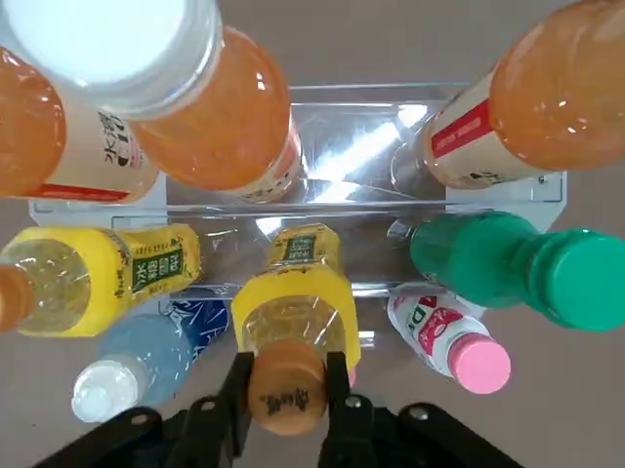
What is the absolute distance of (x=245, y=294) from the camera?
0.591 feet

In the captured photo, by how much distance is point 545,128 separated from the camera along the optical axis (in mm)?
146

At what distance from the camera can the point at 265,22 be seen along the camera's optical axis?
44.9 cm

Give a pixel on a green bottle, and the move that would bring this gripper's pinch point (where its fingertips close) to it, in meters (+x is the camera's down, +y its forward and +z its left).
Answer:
(474, 257), offset (-0.041, 0.078, -0.108)

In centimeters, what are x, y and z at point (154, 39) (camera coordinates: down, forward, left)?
(-3.8, 7.3, 3.1)

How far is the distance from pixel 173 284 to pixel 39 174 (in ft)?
0.509

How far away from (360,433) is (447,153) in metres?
0.177

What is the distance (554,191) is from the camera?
9.57 inches

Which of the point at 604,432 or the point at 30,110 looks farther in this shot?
the point at 604,432

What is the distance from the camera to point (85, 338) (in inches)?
18.50

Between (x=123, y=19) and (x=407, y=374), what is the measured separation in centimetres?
47.8

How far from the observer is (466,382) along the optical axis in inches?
10.35

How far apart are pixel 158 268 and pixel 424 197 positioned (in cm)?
19.4

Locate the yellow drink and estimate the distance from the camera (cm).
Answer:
[298, 297], 17.3 cm

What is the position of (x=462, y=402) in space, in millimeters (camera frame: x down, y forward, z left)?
(209, 471, -186)

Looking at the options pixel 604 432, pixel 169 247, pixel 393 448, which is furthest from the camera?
pixel 604 432

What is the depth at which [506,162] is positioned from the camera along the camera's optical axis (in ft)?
0.579

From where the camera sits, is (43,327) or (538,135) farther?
(43,327)

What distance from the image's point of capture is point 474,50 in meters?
0.449
